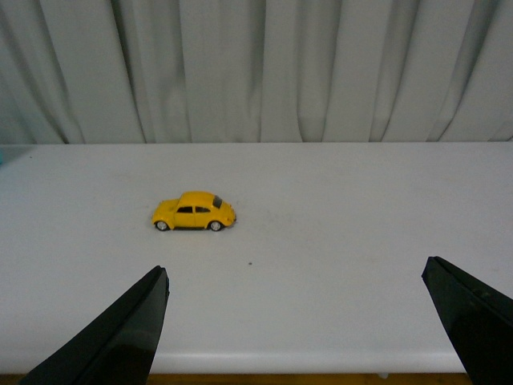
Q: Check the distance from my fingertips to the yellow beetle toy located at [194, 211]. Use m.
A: 0.356 meters
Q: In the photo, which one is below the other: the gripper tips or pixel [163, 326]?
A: pixel [163, 326]
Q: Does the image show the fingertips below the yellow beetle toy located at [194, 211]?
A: yes
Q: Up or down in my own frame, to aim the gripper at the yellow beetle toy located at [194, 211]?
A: down
